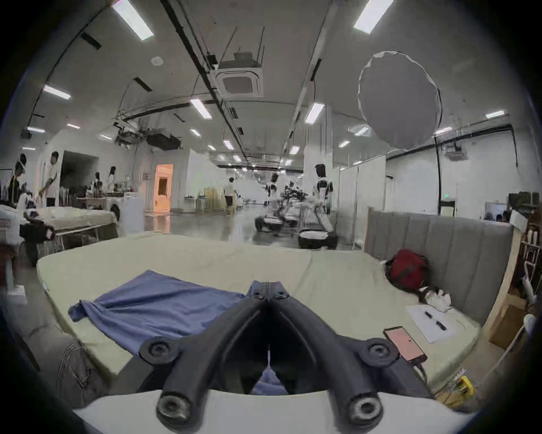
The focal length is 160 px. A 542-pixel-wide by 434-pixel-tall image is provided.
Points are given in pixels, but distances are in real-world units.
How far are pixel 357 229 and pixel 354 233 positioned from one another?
156 millimetres

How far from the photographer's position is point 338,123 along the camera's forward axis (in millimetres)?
6023

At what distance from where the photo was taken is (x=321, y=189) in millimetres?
2570

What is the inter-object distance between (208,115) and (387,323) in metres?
5.73

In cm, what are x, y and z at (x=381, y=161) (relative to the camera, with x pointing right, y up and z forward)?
(197.8, 99.1, 231.3)

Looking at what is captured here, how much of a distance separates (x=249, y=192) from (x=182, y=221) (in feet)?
11.96

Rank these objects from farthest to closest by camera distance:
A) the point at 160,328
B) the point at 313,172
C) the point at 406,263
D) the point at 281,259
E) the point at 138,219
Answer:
the point at 313,172 > the point at 138,219 > the point at 281,259 > the point at 406,263 > the point at 160,328

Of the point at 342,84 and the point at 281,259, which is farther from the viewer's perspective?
the point at 342,84

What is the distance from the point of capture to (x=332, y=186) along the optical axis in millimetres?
2656

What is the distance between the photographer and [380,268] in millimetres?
811

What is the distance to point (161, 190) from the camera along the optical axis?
655.9cm

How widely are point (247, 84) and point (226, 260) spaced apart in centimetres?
355.3

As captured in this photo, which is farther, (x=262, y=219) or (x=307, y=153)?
(x=307, y=153)

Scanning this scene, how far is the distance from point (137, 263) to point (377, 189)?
10.811 ft

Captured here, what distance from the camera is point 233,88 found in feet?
9.03

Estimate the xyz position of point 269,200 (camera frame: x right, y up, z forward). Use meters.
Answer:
(-0.034, 0.427, 4.119)

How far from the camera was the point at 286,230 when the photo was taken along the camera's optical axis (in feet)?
15.07

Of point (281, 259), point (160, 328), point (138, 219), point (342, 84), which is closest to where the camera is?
point (160, 328)

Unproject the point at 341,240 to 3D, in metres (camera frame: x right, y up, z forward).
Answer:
(1.716, -0.563, 3.614)

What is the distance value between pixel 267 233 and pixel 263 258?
316.9 cm

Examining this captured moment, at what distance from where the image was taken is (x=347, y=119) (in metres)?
5.79

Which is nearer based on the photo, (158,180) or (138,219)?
(138,219)

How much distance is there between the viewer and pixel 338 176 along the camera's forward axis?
4276 millimetres
